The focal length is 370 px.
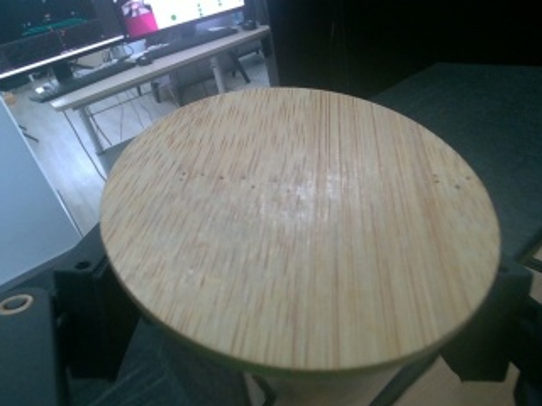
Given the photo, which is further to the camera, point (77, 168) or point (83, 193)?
point (77, 168)

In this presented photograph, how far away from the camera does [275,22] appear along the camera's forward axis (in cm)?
147.6

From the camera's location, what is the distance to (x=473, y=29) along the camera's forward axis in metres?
1.209

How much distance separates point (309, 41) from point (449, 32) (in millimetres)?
516

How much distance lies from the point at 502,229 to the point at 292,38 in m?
1.484

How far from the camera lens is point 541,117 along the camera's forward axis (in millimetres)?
288

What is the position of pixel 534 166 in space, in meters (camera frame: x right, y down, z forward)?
(0.160, -0.022, 0.237)

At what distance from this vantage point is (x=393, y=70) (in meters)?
1.452

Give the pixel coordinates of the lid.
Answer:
[300, 224]

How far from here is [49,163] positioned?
9.402 ft

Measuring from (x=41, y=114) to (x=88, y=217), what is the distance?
92.70 inches

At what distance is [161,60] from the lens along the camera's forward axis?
60.18 inches

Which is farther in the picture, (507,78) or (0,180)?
(0,180)

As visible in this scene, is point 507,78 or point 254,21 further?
point 254,21

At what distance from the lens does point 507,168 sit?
241 mm

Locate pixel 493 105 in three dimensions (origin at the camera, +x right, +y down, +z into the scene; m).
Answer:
(0.183, -0.080, 0.318)

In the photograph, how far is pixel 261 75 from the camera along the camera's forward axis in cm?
363.4

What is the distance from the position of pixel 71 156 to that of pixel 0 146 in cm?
168.4
